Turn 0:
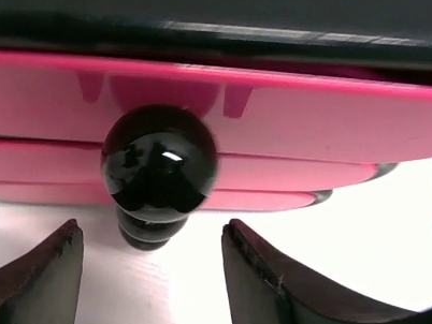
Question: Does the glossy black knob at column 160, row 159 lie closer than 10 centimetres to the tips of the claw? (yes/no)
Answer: yes

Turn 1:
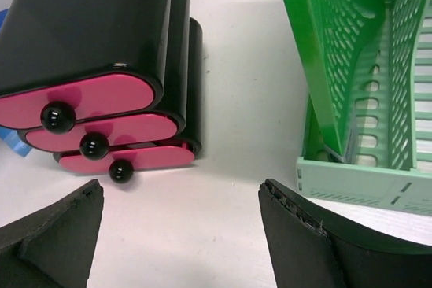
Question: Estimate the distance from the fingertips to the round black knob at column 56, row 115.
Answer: 17.0 centimetres

